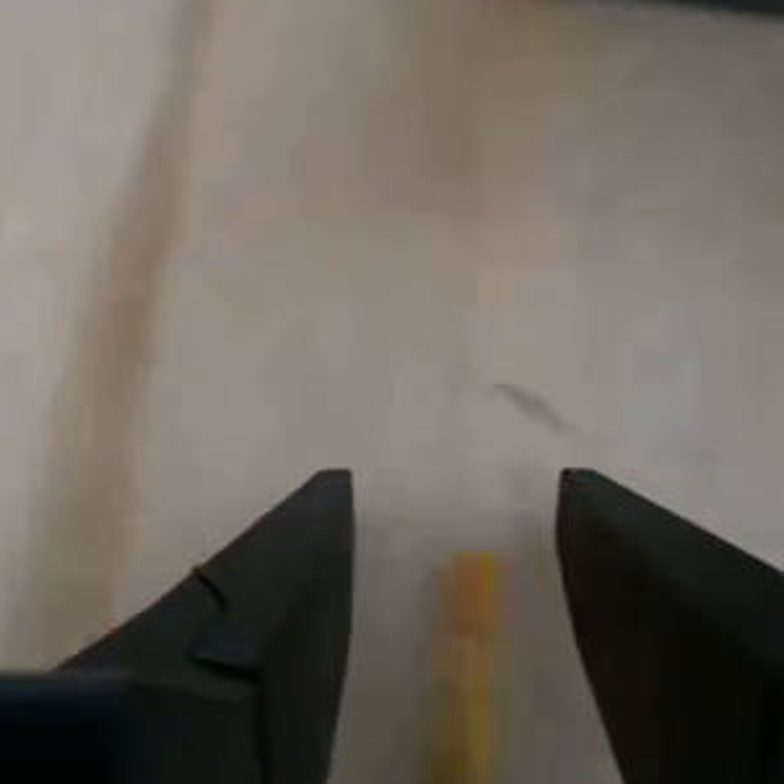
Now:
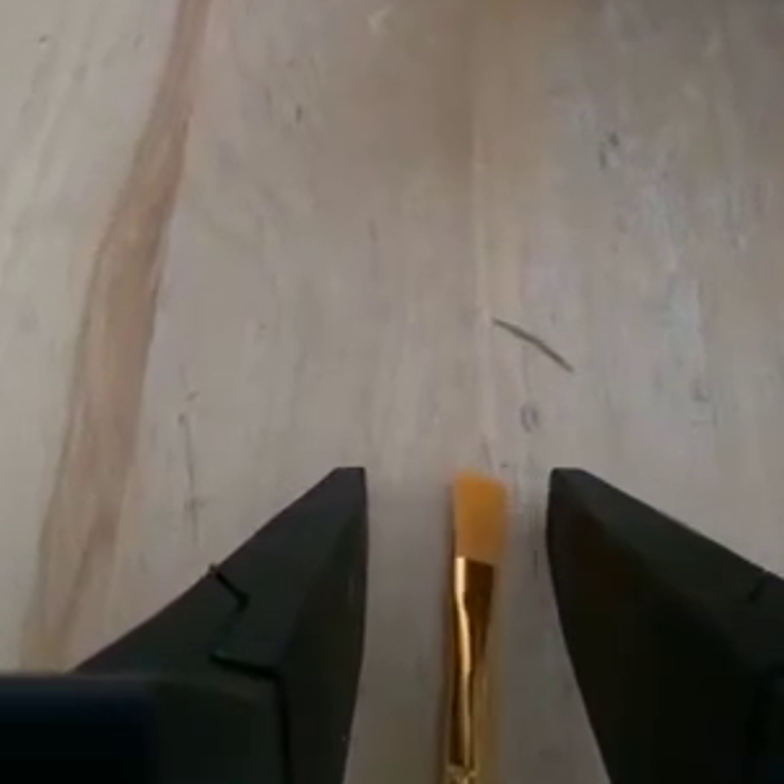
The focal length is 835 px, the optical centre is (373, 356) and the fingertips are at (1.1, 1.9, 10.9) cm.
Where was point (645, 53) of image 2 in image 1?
[652, 103]
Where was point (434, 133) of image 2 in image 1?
[436, 180]
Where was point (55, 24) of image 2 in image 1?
[48, 52]
